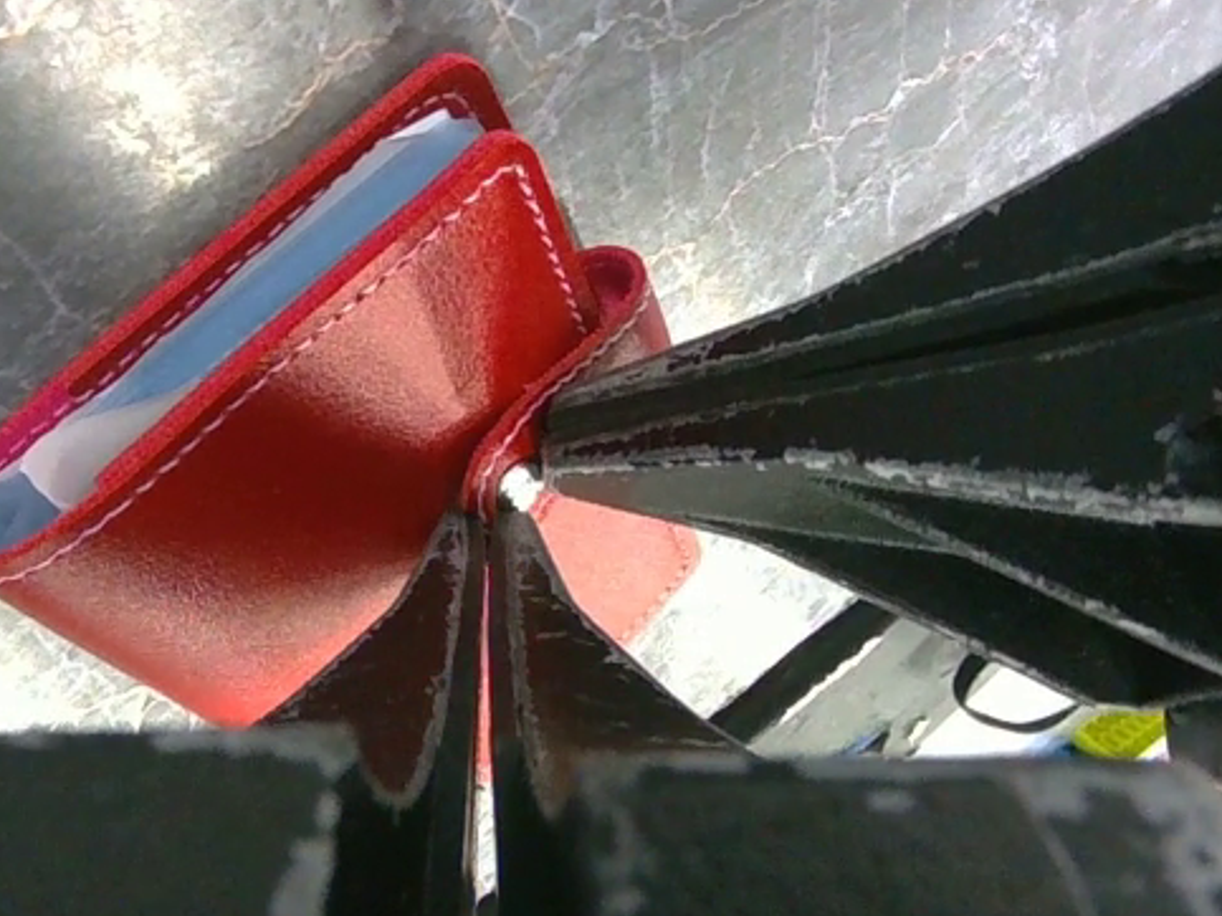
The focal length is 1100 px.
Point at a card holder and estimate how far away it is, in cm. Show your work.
Location: (226, 563)
Edge pixels: (60, 631), (555, 206)
Size in pixels = √((555 - 60)² + (631 - 206)²) = 652 px
Real size ≈ 7.2 cm
Distance = focal length · real size / size in pixels = 1100 · 7.2 / 652 = 12.1 cm
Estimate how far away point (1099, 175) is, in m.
0.099
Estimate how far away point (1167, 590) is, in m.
0.114
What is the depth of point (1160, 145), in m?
0.096
